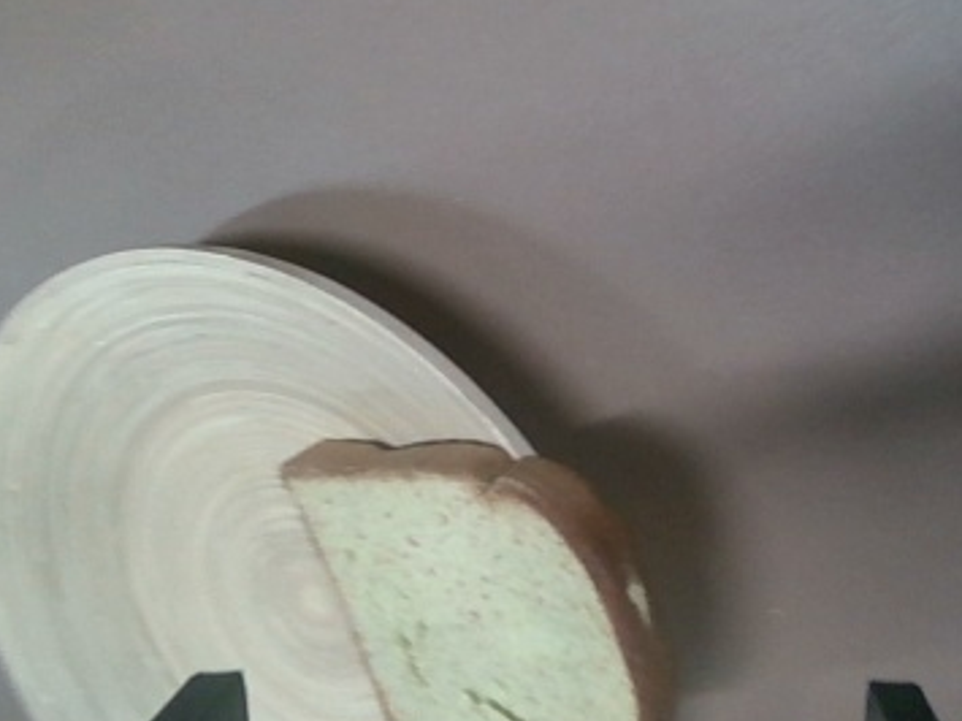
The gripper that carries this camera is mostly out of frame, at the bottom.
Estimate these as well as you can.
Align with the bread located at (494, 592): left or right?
Left.
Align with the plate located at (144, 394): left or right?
Left.
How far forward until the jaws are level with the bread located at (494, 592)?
14.8 centimetres.
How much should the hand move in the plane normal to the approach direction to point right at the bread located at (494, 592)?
Left by 3.0 centimetres; down by 3.8 centimetres.
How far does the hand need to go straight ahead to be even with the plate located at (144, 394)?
23.7 centimetres.
